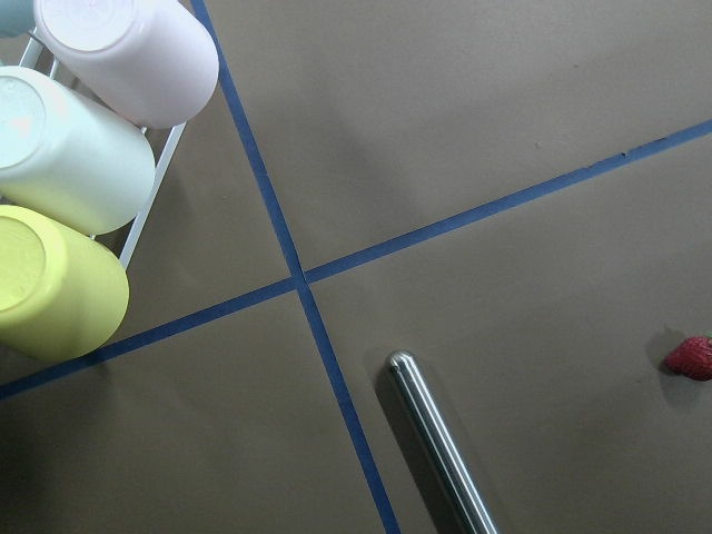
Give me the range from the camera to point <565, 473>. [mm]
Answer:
The depth is 372 millimeters.
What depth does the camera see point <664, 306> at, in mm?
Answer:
Looks like 386 millimeters.
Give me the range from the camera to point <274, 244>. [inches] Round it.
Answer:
That's 15 inches.
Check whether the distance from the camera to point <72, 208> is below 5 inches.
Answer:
no
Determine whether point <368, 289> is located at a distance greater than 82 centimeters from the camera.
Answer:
no
